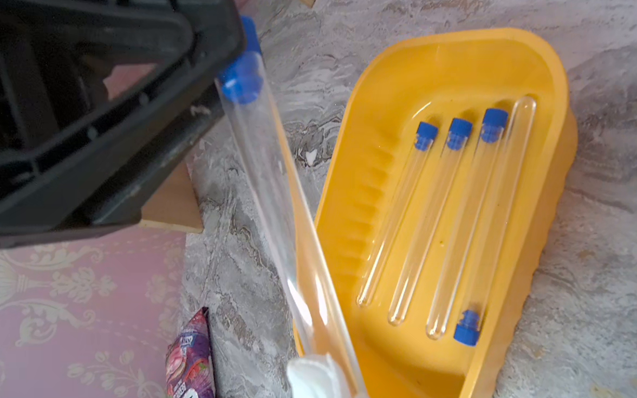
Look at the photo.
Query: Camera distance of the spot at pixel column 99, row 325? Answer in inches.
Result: approx. 25 inches
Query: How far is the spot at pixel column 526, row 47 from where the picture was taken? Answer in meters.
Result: approx. 0.20 meters
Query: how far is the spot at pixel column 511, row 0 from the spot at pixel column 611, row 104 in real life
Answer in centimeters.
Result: approx. 11 centimeters
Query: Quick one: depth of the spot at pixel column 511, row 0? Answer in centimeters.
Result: approx. 28 centimeters
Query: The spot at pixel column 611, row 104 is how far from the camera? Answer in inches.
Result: approx. 8 inches
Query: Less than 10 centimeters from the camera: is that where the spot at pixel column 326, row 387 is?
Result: yes
